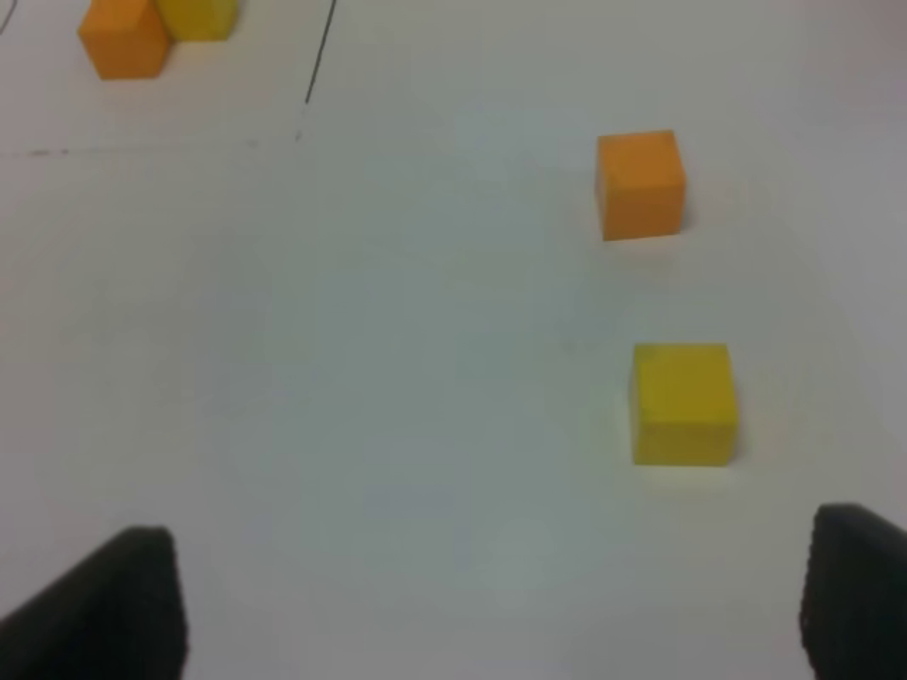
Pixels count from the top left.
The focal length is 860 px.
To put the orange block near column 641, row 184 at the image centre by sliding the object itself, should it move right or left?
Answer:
left
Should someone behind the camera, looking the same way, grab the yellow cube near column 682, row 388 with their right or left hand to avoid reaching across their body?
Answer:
right
